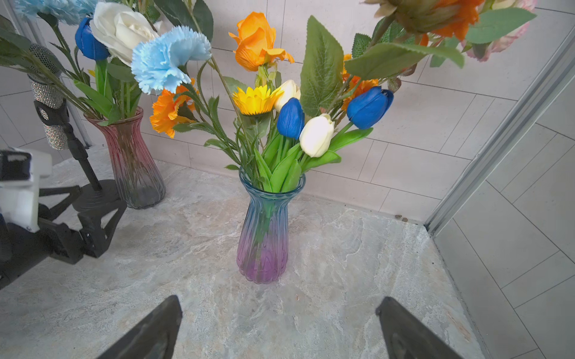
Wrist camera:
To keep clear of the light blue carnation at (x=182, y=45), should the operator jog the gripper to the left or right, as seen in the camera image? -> right
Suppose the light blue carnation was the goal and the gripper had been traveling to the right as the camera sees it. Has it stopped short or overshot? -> overshot
